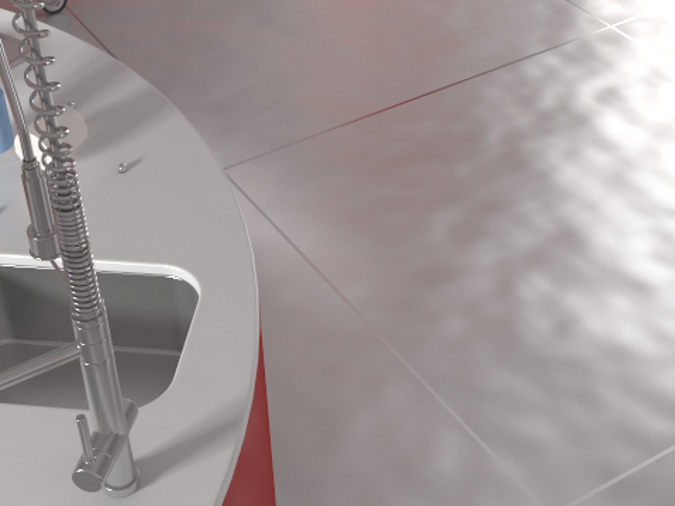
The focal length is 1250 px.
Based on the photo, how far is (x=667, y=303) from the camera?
3168 mm

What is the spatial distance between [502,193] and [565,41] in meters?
0.89

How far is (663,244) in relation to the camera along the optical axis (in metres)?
3.35

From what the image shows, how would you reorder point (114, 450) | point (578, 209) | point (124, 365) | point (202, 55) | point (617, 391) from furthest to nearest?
point (202, 55) > point (578, 209) > point (617, 391) > point (124, 365) > point (114, 450)

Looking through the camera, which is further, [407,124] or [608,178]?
[407,124]

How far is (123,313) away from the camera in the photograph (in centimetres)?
203

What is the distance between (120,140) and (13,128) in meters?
0.21

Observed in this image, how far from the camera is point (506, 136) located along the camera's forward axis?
3.76 meters

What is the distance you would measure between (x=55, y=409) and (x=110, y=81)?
861 millimetres

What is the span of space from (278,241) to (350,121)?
0.61 metres

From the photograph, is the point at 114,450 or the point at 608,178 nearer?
the point at 114,450

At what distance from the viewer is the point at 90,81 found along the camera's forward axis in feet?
7.84

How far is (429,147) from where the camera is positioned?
3.72 meters

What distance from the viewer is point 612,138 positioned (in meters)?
3.73

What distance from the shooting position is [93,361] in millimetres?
1455

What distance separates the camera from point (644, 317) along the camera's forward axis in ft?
10.3

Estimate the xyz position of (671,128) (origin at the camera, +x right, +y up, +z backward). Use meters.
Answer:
(1.00, 0.37, -3.77)

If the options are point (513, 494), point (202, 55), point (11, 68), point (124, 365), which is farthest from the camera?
point (202, 55)

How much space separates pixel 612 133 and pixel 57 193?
8.85 ft

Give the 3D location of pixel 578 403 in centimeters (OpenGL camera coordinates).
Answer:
(56, -35, -291)

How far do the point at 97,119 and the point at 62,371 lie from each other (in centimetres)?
50

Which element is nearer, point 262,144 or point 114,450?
point 114,450

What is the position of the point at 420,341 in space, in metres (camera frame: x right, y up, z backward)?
(0.20, -0.22, -3.08)
